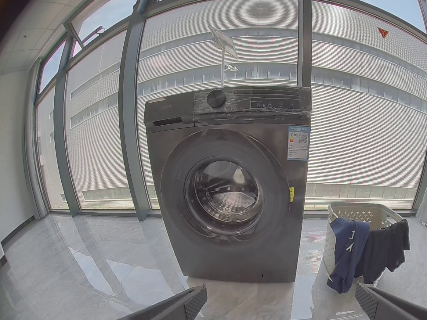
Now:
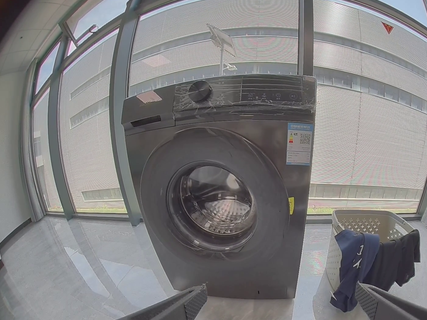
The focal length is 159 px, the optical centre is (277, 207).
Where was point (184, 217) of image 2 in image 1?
[197, 207]
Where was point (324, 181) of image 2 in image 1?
[324, 181]
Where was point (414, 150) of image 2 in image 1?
[408, 149]
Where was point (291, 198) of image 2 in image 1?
[291, 188]
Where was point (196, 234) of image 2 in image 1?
[208, 221]
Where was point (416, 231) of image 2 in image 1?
[405, 220]
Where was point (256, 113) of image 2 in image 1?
[263, 118]
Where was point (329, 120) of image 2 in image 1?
[329, 120]
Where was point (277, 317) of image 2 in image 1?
[279, 298]
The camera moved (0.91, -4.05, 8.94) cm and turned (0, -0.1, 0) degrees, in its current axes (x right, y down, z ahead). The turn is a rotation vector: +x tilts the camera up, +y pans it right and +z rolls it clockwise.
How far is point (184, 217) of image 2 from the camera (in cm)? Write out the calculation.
In image 1: (197, 207)
Lens distortion: too large to triangulate
Estimated depth ~ 51.2 cm
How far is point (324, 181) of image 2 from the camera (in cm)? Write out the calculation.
In image 1: (324, 181)
Lens distortion: small
Corrected for the turn = (324, 181) rotated by (0, 0.1, 0) degrees = (324, 181)
Shift in x = 324 - 324 = 0 px, too small to triangulate
Estimated depth ~ 128.3 cm
